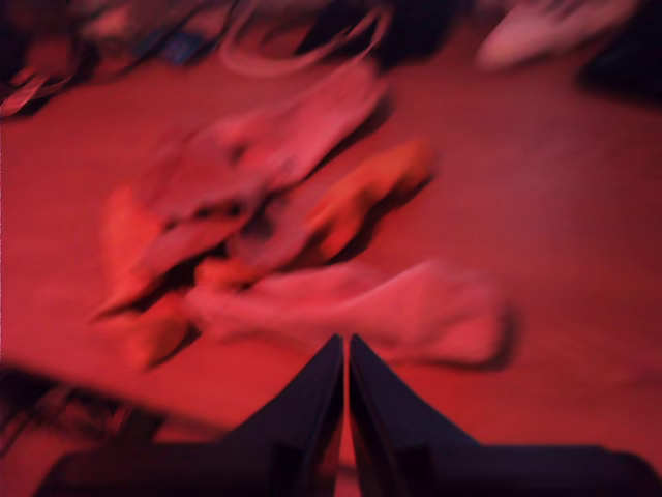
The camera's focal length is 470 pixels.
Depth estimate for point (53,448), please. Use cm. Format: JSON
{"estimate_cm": 120.0}
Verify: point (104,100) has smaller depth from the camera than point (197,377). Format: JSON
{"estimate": false}
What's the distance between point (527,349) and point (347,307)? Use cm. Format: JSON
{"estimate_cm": 11.7}
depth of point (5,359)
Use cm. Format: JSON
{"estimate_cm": 38.2}
